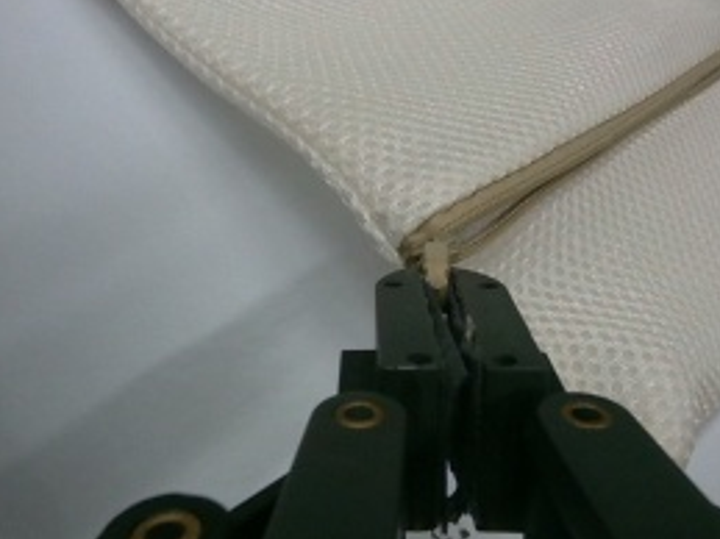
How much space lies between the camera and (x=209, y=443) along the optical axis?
12.1 centimetres

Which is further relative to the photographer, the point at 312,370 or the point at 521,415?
the point at 312,370

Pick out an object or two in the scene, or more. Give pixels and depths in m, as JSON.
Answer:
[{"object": "tan zipper", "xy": [571, 162], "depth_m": 0.181}]

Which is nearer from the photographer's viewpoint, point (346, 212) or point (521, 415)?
point (521, 415)

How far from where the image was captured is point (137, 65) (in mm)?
174

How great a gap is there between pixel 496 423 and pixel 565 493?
16mm

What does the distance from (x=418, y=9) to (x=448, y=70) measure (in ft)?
0.116

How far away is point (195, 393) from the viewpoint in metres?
0.126

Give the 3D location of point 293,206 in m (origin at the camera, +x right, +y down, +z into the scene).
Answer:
(-0.017, -0.016, 0.161)

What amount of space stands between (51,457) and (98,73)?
10.6 cm

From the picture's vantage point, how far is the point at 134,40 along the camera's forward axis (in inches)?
7.07

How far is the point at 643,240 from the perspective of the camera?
0.172 meters

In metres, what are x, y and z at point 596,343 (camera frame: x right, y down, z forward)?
(0.052, 0.016, 0.129)

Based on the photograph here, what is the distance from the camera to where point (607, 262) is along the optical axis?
0.162 meters

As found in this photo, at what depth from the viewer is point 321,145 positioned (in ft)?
0.497

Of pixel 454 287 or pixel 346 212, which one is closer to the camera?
pixel 454 287

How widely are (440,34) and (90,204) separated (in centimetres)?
12.8

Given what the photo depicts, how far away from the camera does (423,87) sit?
0.604 feet
